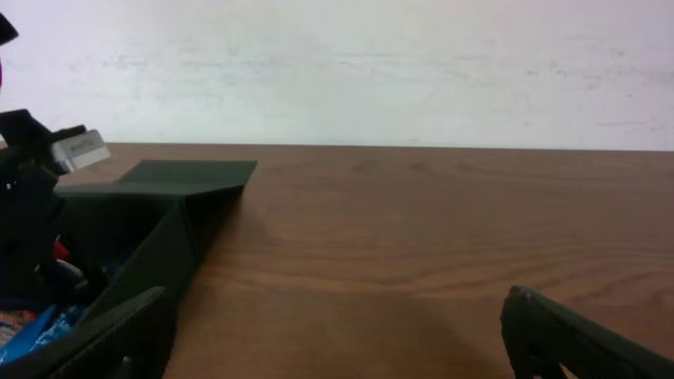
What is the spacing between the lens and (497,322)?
28.7 cm

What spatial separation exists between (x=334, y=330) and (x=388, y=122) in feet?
1.315

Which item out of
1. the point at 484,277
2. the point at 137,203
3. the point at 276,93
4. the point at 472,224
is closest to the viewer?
the point at 484,277

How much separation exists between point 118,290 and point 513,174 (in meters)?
0.513

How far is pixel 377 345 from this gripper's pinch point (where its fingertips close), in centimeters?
20.2

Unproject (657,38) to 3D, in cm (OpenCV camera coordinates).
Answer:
(48.8, -22.6, 51.2)

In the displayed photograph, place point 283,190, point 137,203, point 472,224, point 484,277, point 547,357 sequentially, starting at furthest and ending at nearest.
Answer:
1. point 283,190
2. point 472,224
3. point 137,203
4. point 484,277
5. point 547,357

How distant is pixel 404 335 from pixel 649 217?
361 mm

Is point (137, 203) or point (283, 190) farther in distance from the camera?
point (283, 190)

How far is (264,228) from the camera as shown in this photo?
407mm

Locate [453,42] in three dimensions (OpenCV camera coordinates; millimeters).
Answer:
(187, -228, 532)

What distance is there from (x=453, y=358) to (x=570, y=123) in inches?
19.86

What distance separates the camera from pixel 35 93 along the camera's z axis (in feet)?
2.062

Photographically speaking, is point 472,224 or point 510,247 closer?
point 510,247

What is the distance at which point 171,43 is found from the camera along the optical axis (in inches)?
22.20

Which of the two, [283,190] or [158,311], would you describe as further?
[283,190]

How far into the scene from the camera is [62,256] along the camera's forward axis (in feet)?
0.788

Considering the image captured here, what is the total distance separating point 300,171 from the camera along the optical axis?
1.746ft

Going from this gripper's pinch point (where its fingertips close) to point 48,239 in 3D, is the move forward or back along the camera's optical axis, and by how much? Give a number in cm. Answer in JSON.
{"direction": "forward", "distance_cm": 11.1}

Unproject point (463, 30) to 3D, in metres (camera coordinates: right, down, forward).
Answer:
(0.200, -0.244, 0.523)

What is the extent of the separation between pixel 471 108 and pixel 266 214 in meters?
0.386

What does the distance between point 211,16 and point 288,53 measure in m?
0.133

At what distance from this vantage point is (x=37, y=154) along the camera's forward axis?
0.226 metres

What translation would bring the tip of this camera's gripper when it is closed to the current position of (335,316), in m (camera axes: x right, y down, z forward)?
(0.001, 0.077, 0.202)

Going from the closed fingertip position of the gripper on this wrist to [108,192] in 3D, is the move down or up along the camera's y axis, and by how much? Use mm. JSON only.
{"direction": "up", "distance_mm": 31}

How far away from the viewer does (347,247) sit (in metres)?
0.375

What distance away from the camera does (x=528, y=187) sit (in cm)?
47.9
